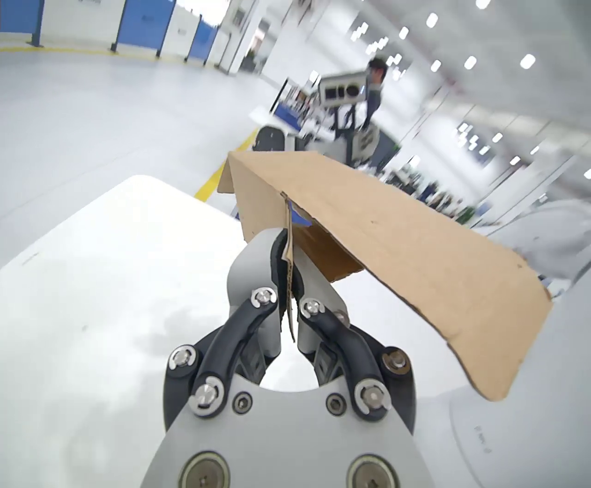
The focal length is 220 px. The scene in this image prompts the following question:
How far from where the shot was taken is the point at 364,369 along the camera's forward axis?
0.213ft

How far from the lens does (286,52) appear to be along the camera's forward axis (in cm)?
603.8

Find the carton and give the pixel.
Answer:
(369, 231)

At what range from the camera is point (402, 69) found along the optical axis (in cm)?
580.8

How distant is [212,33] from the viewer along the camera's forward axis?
14.880 feet

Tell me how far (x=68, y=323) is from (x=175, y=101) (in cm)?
359.9

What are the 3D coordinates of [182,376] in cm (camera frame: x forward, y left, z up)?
(6.7, 3.3, -3.9)

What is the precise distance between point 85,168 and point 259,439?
6.440 feet

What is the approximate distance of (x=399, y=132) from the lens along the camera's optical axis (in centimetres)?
645.1

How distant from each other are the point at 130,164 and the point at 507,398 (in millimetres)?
2219

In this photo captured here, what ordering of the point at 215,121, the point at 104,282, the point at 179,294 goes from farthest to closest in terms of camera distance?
the point at 215,121 → the point at 179,294 → the point at 104,282

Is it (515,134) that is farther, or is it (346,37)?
(346,37)

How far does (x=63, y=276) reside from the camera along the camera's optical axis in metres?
0.32

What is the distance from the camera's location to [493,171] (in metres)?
5.82

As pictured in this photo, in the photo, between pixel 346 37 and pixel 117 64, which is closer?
pixel 117 64

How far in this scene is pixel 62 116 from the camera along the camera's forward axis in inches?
61.34

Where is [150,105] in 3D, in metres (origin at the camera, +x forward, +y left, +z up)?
(2.463, 1.602, 1.679)

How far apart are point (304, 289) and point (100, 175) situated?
1885 mm
